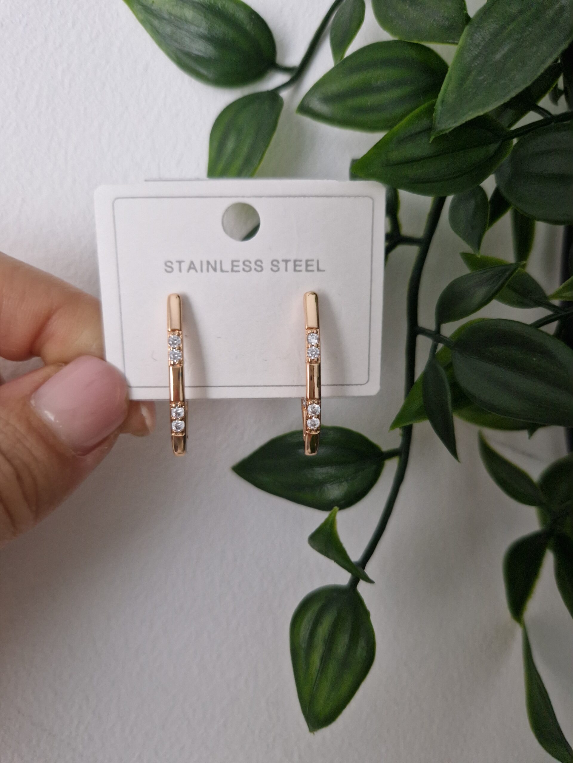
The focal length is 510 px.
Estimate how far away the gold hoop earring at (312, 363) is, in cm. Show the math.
Opposite edges: (311, 291), (310, 454)
Physical size ≈ 3.3 cm
Size in pixels = √((311 - 310)² + (454 - 291)²) = 163 px
Depth = focal length × physical size / size in pixels = 510 × 3.3 / 163 = 10.3 cm
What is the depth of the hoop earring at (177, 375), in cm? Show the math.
Opposite edges: (171, 293), (180, 455)
Physical size ≈ 3.3 cm
Size in pixels = √((180 - 171)² + (455 - 293)²) = 162 px
Depth = focal length × physical size / size in pixels = 510 × 3.3 / 162 = 10.4 cm
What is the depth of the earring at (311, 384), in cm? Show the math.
Opposite edges: (310, 292), (310, 455)
Physical size ≈ 3.4 cm
Size in pixels = 455 - 292 = 163 px
Depth = focal length × physical size / size in pixels = 510 × 3.4 / 163 = 10.6 cm
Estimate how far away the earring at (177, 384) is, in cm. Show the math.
Opposite edges: (173, 294), (181, 455)
Physical size ≈ 3.3 cm
Size in pixels = √((181 - 173)² + (455 - 294)²) = 161 px
Depth = focal length × physical size / size in pixels = 510 × 3.3 / 161 = 10.5 cm
